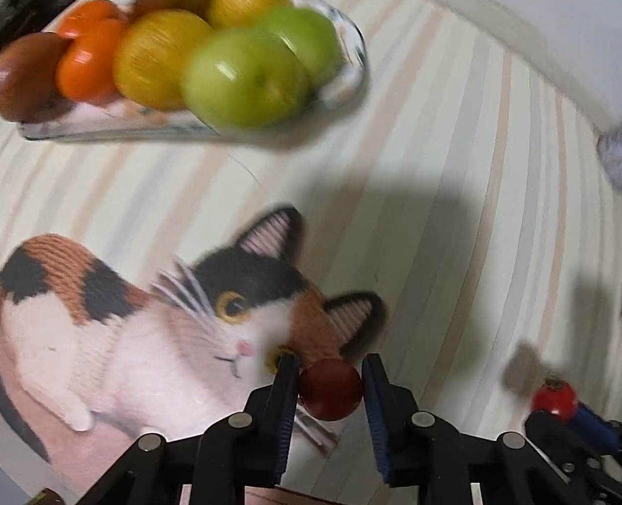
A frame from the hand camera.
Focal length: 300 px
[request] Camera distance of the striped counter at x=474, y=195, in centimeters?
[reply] 18.9
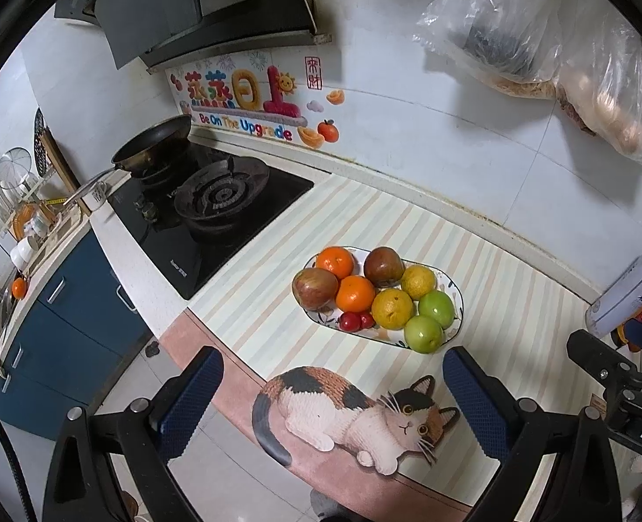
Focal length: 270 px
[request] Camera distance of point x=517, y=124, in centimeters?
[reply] 30.4
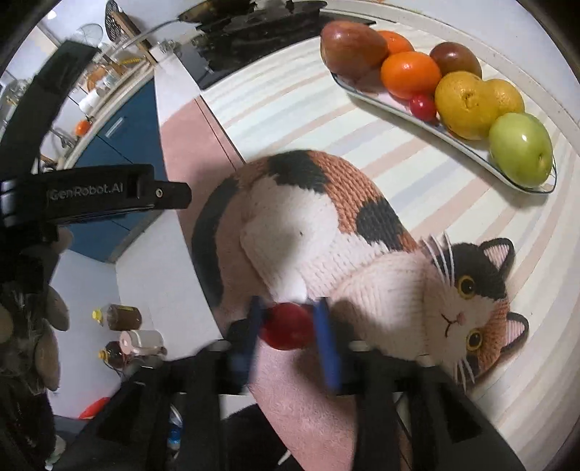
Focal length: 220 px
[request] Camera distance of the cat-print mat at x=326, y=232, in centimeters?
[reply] 15.8
